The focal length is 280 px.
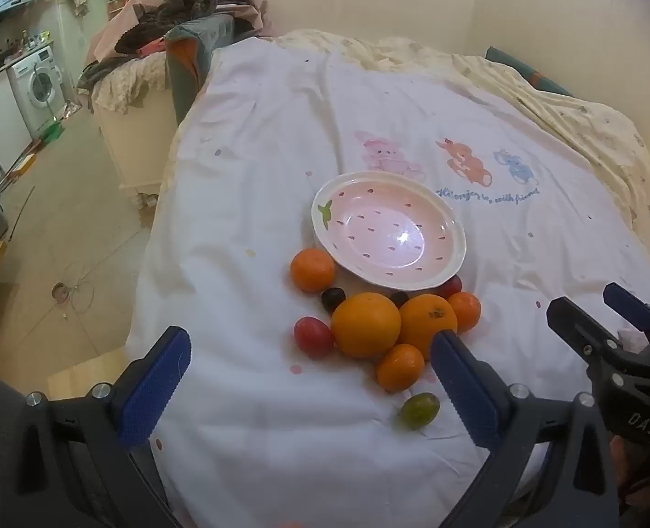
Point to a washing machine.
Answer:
(39, 82)

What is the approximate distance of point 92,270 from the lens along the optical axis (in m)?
0.78

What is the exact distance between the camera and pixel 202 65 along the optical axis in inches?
16.13

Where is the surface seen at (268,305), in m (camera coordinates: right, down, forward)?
(-0.052, 0.039, 0.258)

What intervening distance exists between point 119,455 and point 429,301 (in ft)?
0.85

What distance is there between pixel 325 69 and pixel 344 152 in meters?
0.33

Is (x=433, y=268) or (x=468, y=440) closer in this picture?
(x=468, y=440)

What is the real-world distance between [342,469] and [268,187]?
324mm

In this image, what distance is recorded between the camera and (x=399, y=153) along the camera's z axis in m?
0.47

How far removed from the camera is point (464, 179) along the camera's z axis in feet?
1.47

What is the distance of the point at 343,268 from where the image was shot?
1.000ft

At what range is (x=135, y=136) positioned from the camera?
68.6 cm

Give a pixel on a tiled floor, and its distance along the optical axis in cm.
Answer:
(69, 238), 82.9 cm

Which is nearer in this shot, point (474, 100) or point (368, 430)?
point (368, 430)

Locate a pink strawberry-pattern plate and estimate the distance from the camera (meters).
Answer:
[452, 248], 0.335 meters

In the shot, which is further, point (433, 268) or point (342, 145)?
point (342, 145)

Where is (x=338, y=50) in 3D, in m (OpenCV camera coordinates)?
(0.060, -0.753, 0.797)

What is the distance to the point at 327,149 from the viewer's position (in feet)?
1.43

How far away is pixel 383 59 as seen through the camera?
0.89 m

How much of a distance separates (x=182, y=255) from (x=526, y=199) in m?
0.57
